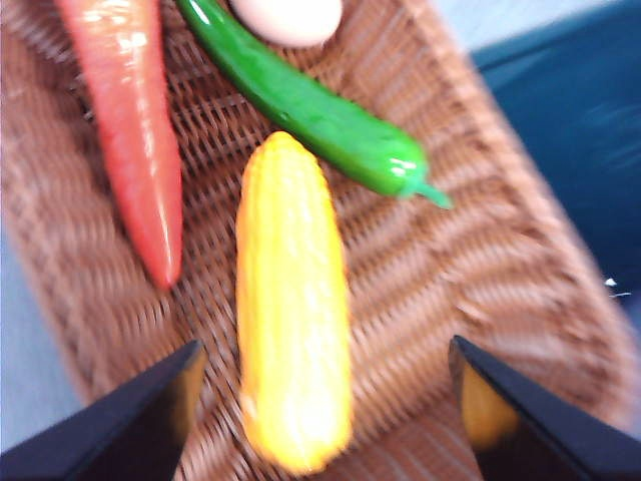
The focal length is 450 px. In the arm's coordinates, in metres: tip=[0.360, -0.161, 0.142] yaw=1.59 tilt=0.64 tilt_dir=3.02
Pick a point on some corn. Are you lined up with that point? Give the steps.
Corn: at (291, 312)
Spot straight below the gripper: (315, 356)
Error right in the image ≈ -0.010 m
Error up in the image ≈ 0.017 m
Image right, in the arm's axes = (cos(yaw), sin(yaw)) = (cos(1.59), sin(1.59)) = (-0.019, 1.000)
Image up, in the arm's axes = (-sin(yaw), cos(yaw)) = (-1.000, -0.019)
Move = error right * image right + error up * image up = -0.010 * (-0.019, 1.000) + 0.017 * (-1.000, -0.019) = (-0.017, -0.010) m
Goal = tip + move = (0.360, -0.161) + (-0.017, -0.010) = (0.343, -0.171) m
Distance to move = sqrt((-0.017)^2 + (-0.010)^2) = 0.01972 m
Lined up (within 0.02 m)? 0.01972 < 0.02, so yes
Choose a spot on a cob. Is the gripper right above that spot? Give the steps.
Cob: at (321, 402)
Spot straight below the gripper: (315, 356)
Error right in the image ≈ 0.003 m
Error up in the image ≈ -0.016 m
Image right, in the arm's axes = (cos(yaw), sin(yaw)) = (cos(1.59), sin(1.59)) = (-0.019, 1.000)
Image up, in the arm's axes = (-sin(yaw), cos(yaw)) = (-1.000, -0.019)
Move = error right * image right + error up * image up = 0.003 * (-0.019, 1.000) + (-0.016) * (-1.000, -0.019) = (0.016, 0.003) m
Goal = tip + move = (0.360, -0.161) + (0.016, 0.003) = (0.376, -0.158) m
Distance to move = sqrt(0.016^2 + 0.003^2) = 0.016 m
Lined up (within 0.02 m)? 0.016 < 0.02, so yes
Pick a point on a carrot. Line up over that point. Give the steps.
Carrot: at (135, 140)
Spot straight below the gripper: (315, 356)
Error right in the image ≈ -0.078 m
Error up in the image ≈ 0.092 m
Image right, in the arm's axes = (cos(yaw), sin(yaw)) = (cos(1.59), sin(1.59)) = (-0.019, 1.000)
Image up, in the arm's axes = (-sin(yaw), cos(yaw)) = (-1.000, -0.019)
Move = error right * image right + error up * image up = -0.078 * (-0.019, 1.000) + 0.092 * (-1.000, -0.019) = (-0.091, -0.080) m
Goal = tip + move = (0.360, -0.161) + (-0.091, -0.080) = (0.269, -0.241) m
Distance to move = sqrt((-0.091)^2 + (-0.080)^2) = 0.121 m
Lined up before the move (within 0.02 m)? 0.121 >= 0.02, so no
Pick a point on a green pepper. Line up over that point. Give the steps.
Green pepper: at (311, 111)
Spot straight below the gripper: (315, 356)
Error right in the image ≈ -0.001 m
Error up in the image ≈ 0.118 m
Image right, in the arm's axes = (cos(yaw), sin(yaw)) = (cos(1.59), sin(1.59)) = (-0.019, 1.000)
Image up, in the arm's axes = (-sin(yaw), cos(yaw)) = (-1.000, -0.019)
Move = error right * image right + error up * image up = -0.001 * (-0.019, 1.000) + 0.118 * (-1.000, -0.019) = (-0.118, -0.003) m
Goal = tip + move = (0.360, -0.161) + (-0.118, -0.003) = (0.242, -0.164) m
Distance to move = sqrt((-0.118)^2 + (-0.003)^2) = 0.118 m
Lined up before the move (within 0.02 m)? 0.118 >= 0.02, so no
